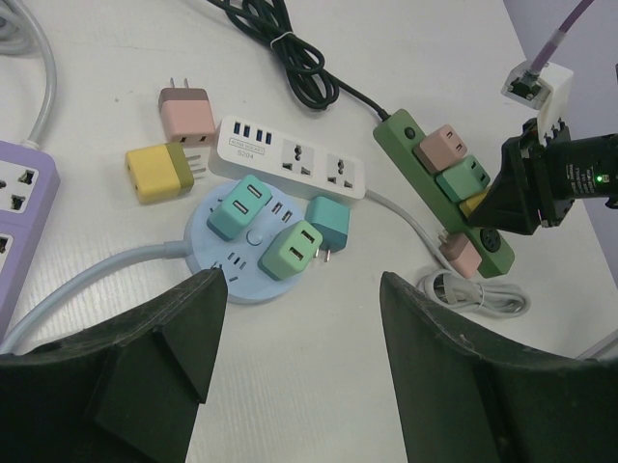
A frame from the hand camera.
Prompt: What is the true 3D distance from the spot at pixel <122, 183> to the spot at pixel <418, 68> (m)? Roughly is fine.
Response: roughly 0.44 metres

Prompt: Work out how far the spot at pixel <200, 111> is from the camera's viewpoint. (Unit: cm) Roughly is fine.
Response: I'd estimate 34 centimetres.

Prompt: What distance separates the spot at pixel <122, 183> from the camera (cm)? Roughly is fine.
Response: The spot at pixel <122, 183> sits about 31 centimetres away.

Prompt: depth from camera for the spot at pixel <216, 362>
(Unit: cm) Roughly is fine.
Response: It's 31 centimetres away.

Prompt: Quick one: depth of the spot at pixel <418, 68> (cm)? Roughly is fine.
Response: Maybe 55 centimetres.

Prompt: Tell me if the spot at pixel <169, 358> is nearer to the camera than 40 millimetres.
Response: Nope

